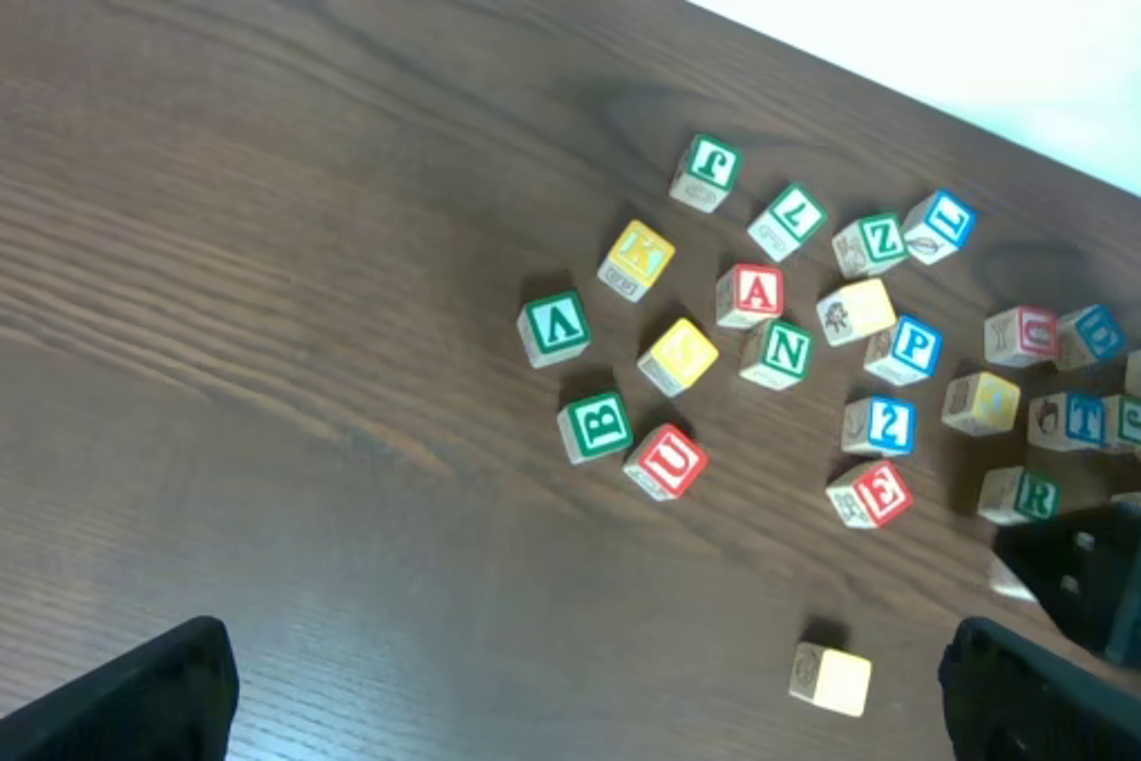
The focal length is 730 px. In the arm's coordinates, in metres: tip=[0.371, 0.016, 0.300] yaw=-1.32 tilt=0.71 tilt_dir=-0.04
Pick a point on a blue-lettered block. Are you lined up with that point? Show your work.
Blue-lettered block: pixel (902, 354)
Where the gripper would land if lowered straight down: (444, 586)
Offset right in the picture ≈ 0.264 m
Offset up in the picture ≈ 0.137 m
Picture right, in the arm's axes = (cos(yaw), sin(yaw)) = (cos(-1.32), sin(-1.32)) = (0.248, -0.969)
Picture up, in the arm's axes = (-sin(yaw), cos(yaw)) = (0.969, 0.248)
Move = offset right × picture right + offset up × picture up = 0.264 × (0.248, -0.969) + 0.137 × (0.969, 0.248) = (0.198, -0.222) m
Goal = tip + move = (0.371, 0.016) + (0.198, -0.222) = (0.569, -0.206) m
Distance to move = √(0.198² + (-0.222)²) = 0.297 m
Lined up (within 0.02 m)? 0.297 ≥ 0.02, so no
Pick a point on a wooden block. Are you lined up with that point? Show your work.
Wooden block: pixel (638, 256)
Where the gripper would land if lowered straight down: (444, 586)
Offset right in the picture ≈ 0.098 m
Offset up in the picture ≈ 0.184 m
Picture right, in the arm's axes = (cos(yaw), sin(yaw)) = (cos(-1.32), sin(-1.32)) = (0.248, -0.969)
Picture up, in the arm's axes = (-sin(yaw), cos(yaw)) = (0.969, 0.248)
Move = offset right × picture right + offset up × picture up = 0.098 × (0.248, -0.969) + 0.184 × (0.969, 0.248) = (0.203, -0.049) m
Goal = tip + move = (0.371, 0.016) + (0.203, -0.049) = (0.574, -0.033) m
Distance to move = √(0.203² + (-0.049)²) = 0.209 m
Lined up (within 0.02 m)? 0.209 ≥ 0.02, so no
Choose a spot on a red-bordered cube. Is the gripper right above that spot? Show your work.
Red-bordered cube: pixel (663, 466)
Where the gripper would land if lowered straight down: (444, 586)
Offset right in the picture ≈ 0.111 m
Offset up in the picture ≈ 0.063 m
Picture right, in the arm's axes = (cos(yaw), sin(yaw)) = (cos(-1.32), sin(-1.32)) = (0.248, -0.969)
Picture up, in the arm's axes = (-sin(yaw), cos(yaw)) = (0.969, 0.248)
Move = offset right × picture right + offset up × picture up = 0.111 × (0.248, -0.969) + 0.063 × (0.969, 0.248) = (0.089, -0.092) m
Goal = tip + move = (0.371, 0.016) + (0.089, -0.092) = (0.460, -0.076) m
Distance to move = √(0.089² + (-0.092)²) = 0.128 m
Lined up (within 0.02 m)? 0.128 ≥ 0.02, so no
